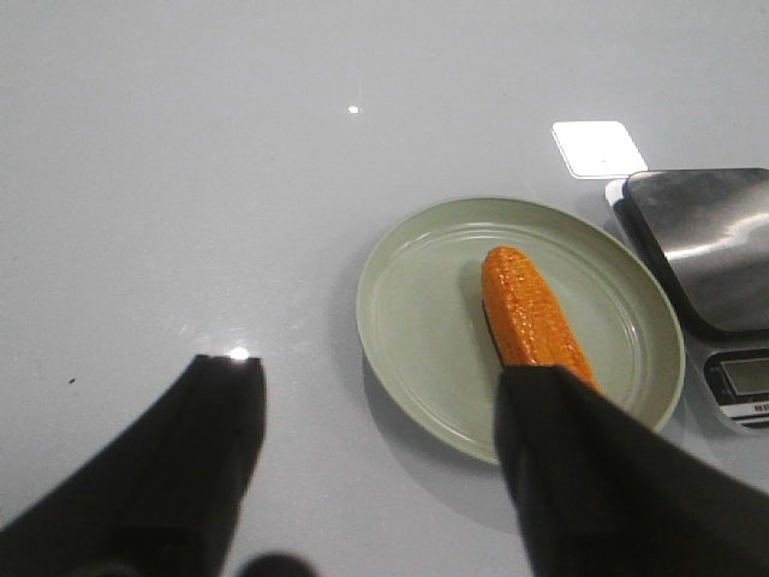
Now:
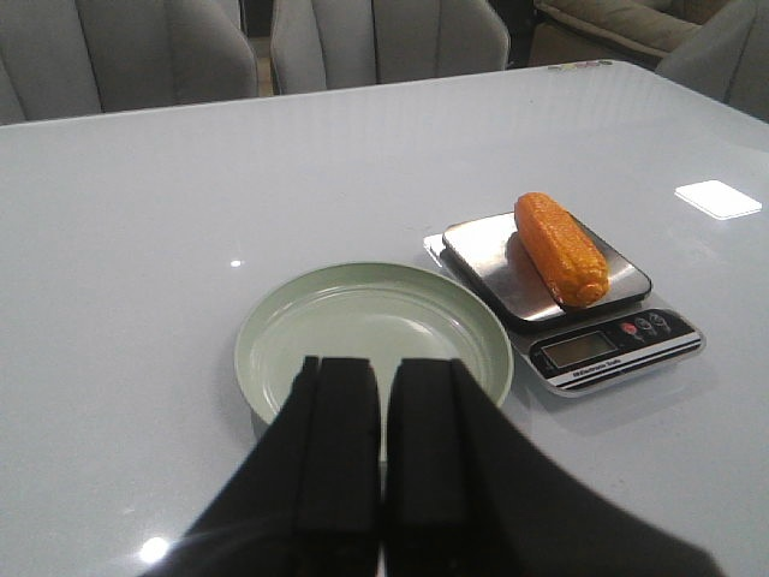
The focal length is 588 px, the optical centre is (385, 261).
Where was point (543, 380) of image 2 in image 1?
[715, 406]
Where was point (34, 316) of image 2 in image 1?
[158, 184]
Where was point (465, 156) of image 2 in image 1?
[664, 70]
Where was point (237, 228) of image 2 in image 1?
[378, 119]
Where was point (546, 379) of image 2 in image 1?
[718, 405]
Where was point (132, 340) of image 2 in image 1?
[252, 236]
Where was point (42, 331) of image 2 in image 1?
[164, 203]
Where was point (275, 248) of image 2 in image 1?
[417, 153]
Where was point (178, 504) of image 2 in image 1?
[276, 441]
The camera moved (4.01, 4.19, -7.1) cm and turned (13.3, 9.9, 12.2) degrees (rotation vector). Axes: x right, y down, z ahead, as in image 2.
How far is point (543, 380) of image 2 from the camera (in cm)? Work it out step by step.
In image 1: (715, 406)
Lens distortion: small
Corrected for the turn = (715, 406) rotated by (-13.3, -9.9, -12.2) degrees = (647, 478)
Parallax in x = 647 - 543 = 104 px
Pixels from centre = 647 - 385 = 262 px
Depth = (focal length · move right - pixels from centre · move ahead) / parallax = (588 · 4.01 - 262 · (-7.1)) / 104 = (2357.88 - (-1860.2)) / 104 = 4218.08 / 104 = 40.6 cm
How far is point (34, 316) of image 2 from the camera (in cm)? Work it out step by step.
In image 1: (158, 184)
Lens distortion: small
Corrected for the turn = (158, 184) rotated by (-13.3, -9.9, -12.2) degrees = (33, 386)
Parallax in y = 386 - 316 = 70 px
Pixels from centre = 386 - 261 = 125 px
Depth = (focal length · move down - pixels from centre · move ahead) / parallax = (588 · 4.19 - 125 · (-7.1)) / 70 = (2463.72 - (-887.5)) / 70 = 3351.22 / 70 = 47.9 cm
